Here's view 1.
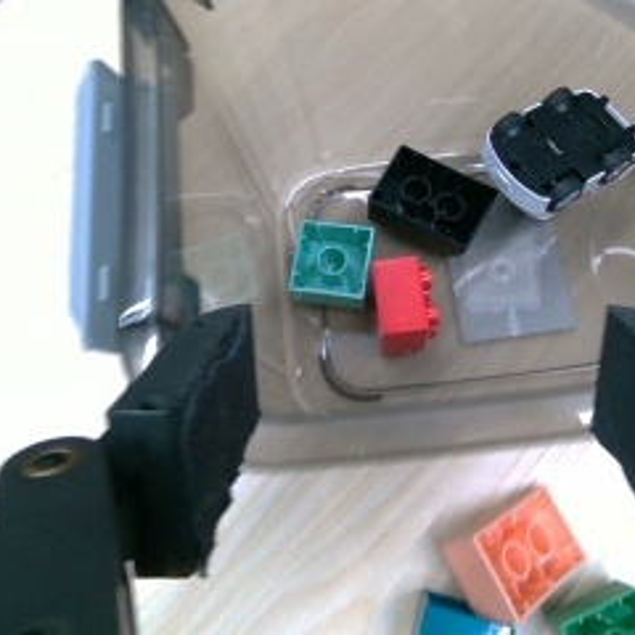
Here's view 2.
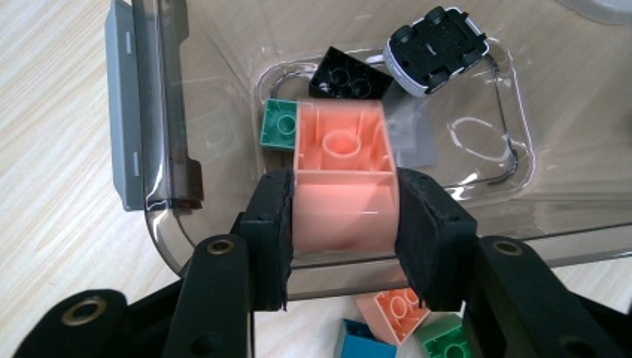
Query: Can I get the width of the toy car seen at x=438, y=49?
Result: around 4.1 centimeters
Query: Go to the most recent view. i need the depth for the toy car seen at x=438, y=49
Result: around 19.8 centimeters
